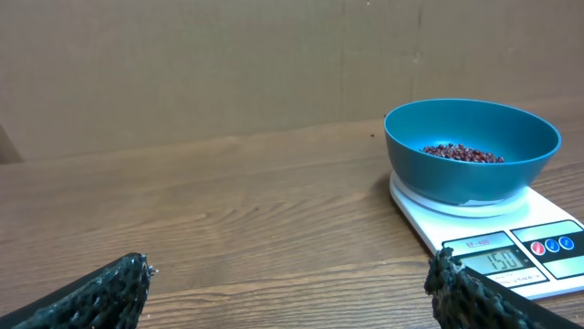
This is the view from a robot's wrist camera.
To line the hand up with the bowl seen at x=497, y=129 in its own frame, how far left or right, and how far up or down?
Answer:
25.3 cm to the right, 4.8 cm down
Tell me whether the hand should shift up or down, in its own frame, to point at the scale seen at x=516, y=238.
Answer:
down
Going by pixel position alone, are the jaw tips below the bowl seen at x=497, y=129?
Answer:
yes
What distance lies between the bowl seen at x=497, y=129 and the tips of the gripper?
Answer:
37.7 cm
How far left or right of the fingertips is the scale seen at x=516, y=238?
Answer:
21.7 cm to the right
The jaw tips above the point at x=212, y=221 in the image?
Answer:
no
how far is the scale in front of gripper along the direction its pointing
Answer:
15.6 cm
